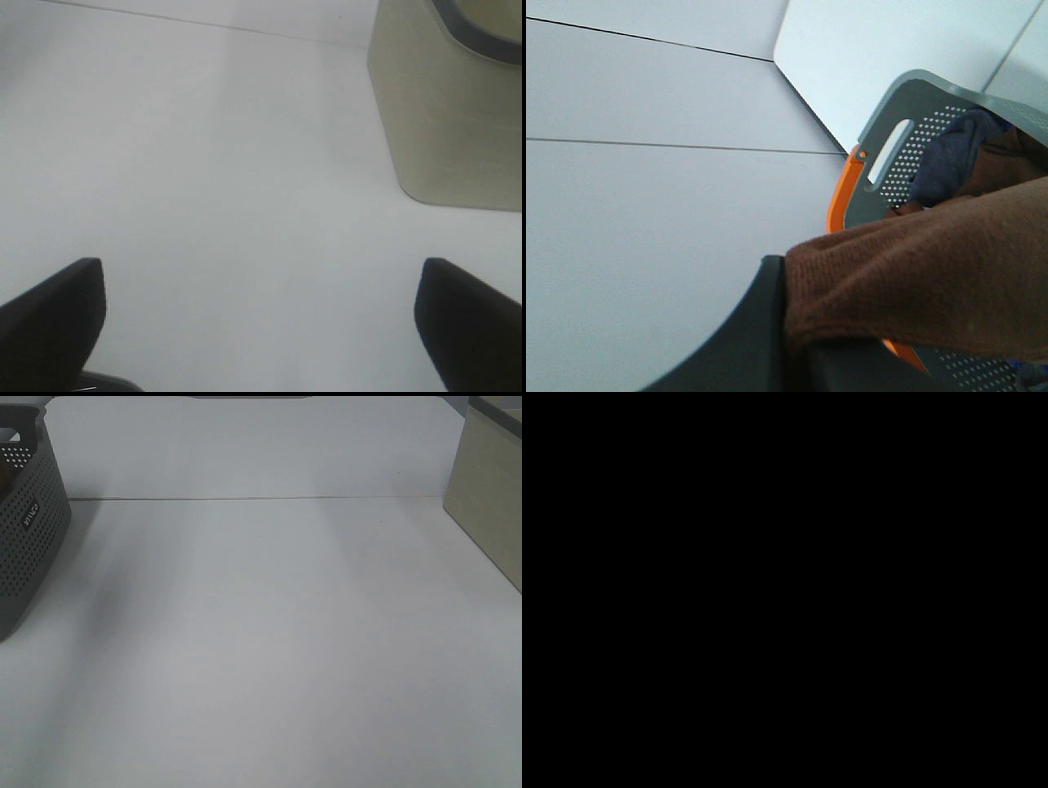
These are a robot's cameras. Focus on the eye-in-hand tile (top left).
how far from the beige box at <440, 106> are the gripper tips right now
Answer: Approximately 33.1 centimetres.
